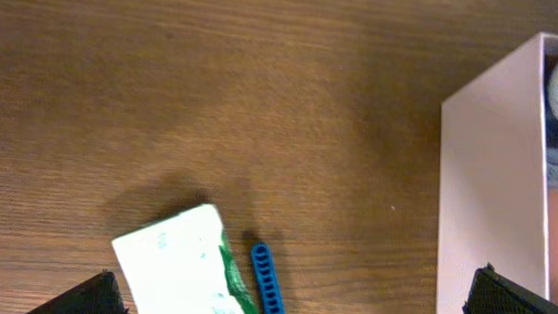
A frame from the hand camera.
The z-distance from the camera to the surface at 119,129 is 24 centimeters.
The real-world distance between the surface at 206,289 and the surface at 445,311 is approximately 14 centimeters.
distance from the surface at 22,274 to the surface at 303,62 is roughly 22 centimeters
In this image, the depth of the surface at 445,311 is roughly 21 centimeters.
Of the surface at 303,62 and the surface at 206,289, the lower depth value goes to the surface at 206,289.
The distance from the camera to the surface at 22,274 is 22 centimeters.
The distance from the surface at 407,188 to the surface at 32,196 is 24 centimeters.
